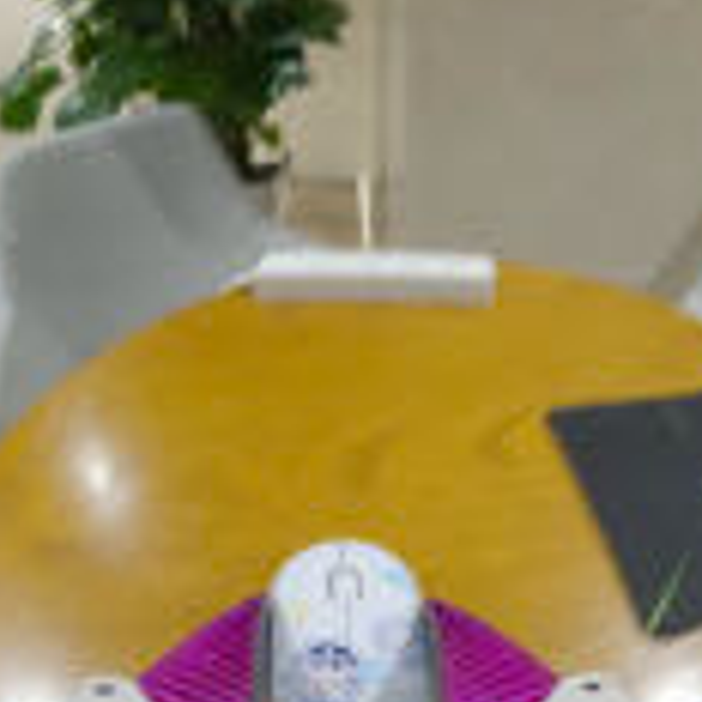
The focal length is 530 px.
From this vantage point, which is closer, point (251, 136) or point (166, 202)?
point (166, 202)

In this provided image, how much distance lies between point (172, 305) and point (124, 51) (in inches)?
26.18

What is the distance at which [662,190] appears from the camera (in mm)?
913

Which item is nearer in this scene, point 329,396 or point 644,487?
point 644,487

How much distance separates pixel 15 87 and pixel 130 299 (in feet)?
2.64

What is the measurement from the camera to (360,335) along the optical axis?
1.567ft

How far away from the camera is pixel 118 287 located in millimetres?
999

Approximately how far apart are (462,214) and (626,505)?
747 millimetres

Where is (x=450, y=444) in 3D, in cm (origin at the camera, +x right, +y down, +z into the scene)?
(7.0, 6.5, 36.2)

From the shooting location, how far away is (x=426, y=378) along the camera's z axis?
1.395 ft

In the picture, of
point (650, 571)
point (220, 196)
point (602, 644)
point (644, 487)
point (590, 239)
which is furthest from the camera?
point (220, 196)

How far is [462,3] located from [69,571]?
932mm

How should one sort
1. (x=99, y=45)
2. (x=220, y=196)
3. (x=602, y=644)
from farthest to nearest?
(x=99, y=45), (x=220, y=196), (x=602, y=644)

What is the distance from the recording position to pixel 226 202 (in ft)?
3.49

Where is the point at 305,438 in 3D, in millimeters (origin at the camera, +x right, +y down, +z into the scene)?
(-32, 61, 370)

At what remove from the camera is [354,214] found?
9.313ft

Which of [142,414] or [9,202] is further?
[9,202]

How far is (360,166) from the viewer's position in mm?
3238

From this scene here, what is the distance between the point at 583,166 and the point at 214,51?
1011mm

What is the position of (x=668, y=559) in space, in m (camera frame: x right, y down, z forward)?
(0.201, 0.126, 0.270)

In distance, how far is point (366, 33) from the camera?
9.011ft

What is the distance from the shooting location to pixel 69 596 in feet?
0.85

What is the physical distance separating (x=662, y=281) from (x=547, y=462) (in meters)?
0.92
